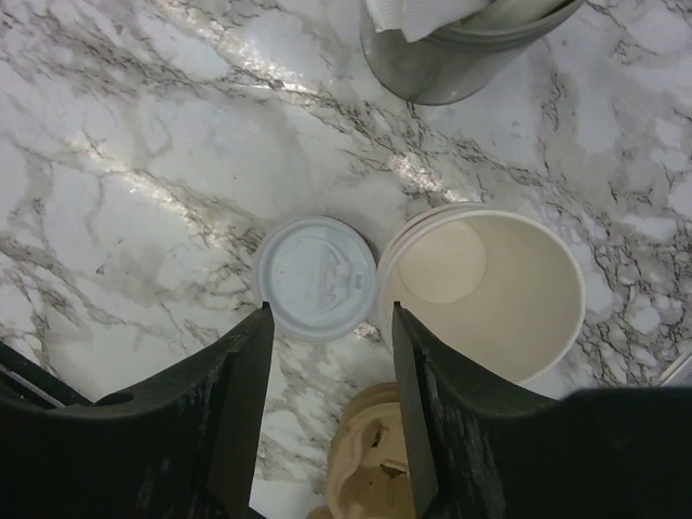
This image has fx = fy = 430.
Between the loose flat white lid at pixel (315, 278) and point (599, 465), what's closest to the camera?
point (599, 465)

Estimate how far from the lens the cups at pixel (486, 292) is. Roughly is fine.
29 cm

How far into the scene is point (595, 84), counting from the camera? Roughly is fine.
30 cm

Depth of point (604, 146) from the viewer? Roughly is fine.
30 cm

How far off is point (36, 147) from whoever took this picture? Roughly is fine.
33 cm

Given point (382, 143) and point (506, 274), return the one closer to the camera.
point (506, 274)

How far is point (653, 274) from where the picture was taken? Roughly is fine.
32 cm

